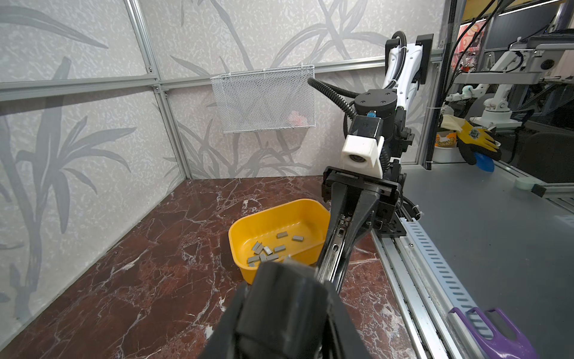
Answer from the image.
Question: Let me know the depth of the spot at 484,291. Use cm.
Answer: 37.1 centimeters.

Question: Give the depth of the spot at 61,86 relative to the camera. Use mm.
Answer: 469 millimeters.

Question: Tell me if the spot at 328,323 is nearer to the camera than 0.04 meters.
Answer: Nope.

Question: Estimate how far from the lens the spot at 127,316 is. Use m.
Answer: 0.391 meters.

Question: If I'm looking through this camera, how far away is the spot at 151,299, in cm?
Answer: 41.8 centimeters.

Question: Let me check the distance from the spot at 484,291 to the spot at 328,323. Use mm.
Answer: 484 millimeters.

